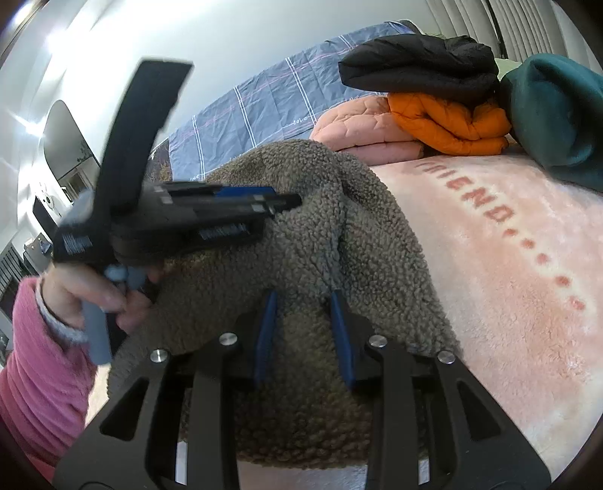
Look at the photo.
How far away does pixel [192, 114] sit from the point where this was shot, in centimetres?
113.6
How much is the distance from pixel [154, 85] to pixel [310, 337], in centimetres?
13.7
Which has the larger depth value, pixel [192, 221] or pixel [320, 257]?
pixel [320, 257]
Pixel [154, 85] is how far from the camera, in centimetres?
7.1
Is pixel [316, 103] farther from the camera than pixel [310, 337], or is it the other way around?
pixel [316, 103]
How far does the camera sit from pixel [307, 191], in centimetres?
17.8
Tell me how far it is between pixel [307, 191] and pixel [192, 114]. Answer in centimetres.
137.2
